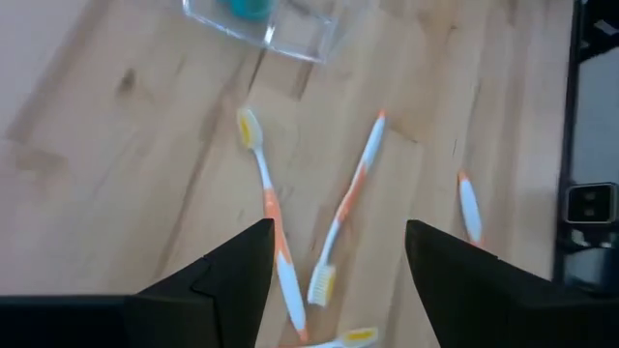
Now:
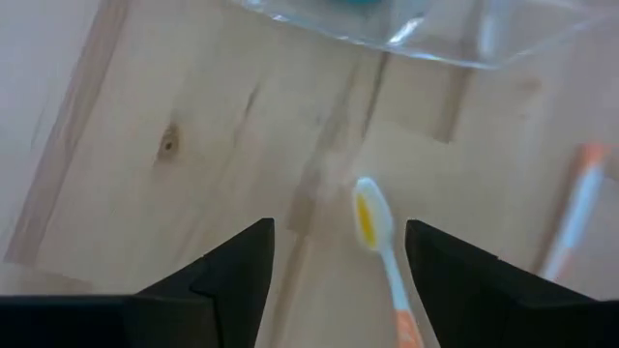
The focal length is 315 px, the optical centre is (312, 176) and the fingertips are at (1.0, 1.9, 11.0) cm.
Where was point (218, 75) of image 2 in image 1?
[160, 50]
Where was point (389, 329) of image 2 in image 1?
[258, 198]
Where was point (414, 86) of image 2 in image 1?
[279, 68]
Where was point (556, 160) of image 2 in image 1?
[362, 114]
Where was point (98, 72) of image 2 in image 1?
[83, 39]
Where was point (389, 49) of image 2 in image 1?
[264, 46]
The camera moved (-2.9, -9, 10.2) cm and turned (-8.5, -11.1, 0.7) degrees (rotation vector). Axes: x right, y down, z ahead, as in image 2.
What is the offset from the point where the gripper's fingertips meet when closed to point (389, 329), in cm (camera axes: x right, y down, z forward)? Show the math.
In image 1: (258, 198)
Lens distortion: small
Without the rotation = (258, 198) rotated by (8.5, 11.1, -0.7) degrees = (320, 151)
Parallax in y = 151 - 329 = -178 px
Pixels from centre = 151 - 176 = -25 px
Depth = (focal length · move down - pixels from centre · move ahead) / parallax = (315 · (-9) - (-25) · 10.2) / (-178) = (-2835 - (-255)) / (-178) = -2580 / (-178) = 14.5 cm
Right of the camera = (x - centre x) · depth / focal length = (389 - 312) · 14.5 / 315 = 3.5 cm
Down from the camera = (y - centre y) · depth / focal length = (329 - 176) · 14.5 / 315 = 7.0 cm
From the fingertips = (right, down, depth) - fingertips = (3.5, 7.0, 14.5) - (1.0, 1.9, 11.0) = (2.5, 5.1, 3.5) cm
Between the fingers? no
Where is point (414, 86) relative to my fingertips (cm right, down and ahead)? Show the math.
In image 1: (279, 68)
Lens distortion: small
Without the rotation = (279, 68) rotated by (8.5, 11.1, -0.7) degrees = (338, 13)
Parallax in x = 338 - 414 = -76 px
Pixels from centre = 338 - 312 = 26 px
Depth = (focal length · move right - pixels from centre · move ahead) / parallax = (315 · (-2.9) - 26 · 10.2) / (-76) = (-913.5 - 265.2) / (-76) = -1178.7 / (-76) = 15.5 cm
Right of the camera = (x - centre x) · depth / focal length = (414 - 312) · 15.5 / 315 = 5.0 cm
Down from the camera = (y - centre y) · depth / focal length = (86 - 176) · 15.5 / 315 = -4.4 cm
From the fingertips = (right, down, depth) - fingertips = (5.0, -4.4, 15.5) - (1.0, 1.9, 11.0) = (4.0, -6.3, 4.5) cm
Between the fingers? no
